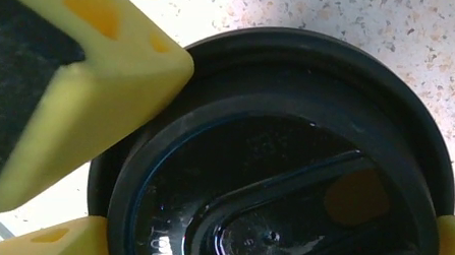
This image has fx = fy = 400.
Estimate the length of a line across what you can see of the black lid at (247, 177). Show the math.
Physical size ≈ 8.5 cm
Edge pixels: (91, 177), (451, 177)
Apparent size = 451 - 91 = 360 px
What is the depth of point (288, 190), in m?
0.082
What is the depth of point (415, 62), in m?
0.197
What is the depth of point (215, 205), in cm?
8.3
